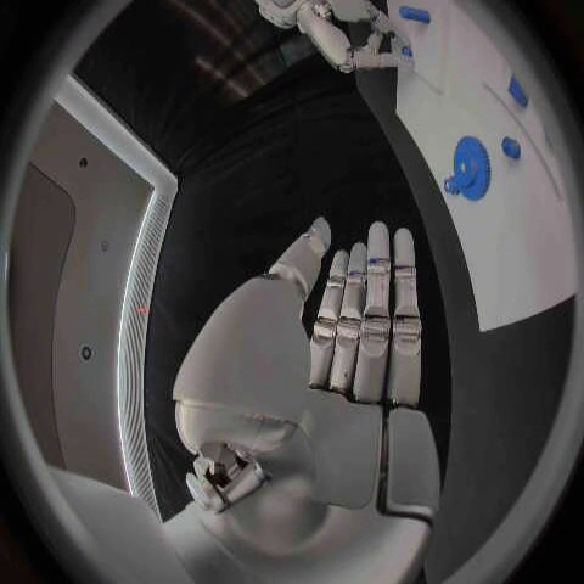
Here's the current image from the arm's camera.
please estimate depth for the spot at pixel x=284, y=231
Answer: 767 millimetres
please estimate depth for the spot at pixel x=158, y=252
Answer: 1303 millimetres
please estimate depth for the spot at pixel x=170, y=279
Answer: 1123 millimetres
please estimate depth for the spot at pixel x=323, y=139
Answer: 783 millimetres
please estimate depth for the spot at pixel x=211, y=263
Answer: 938 millimetres
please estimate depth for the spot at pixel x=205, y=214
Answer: 1077 millimetres
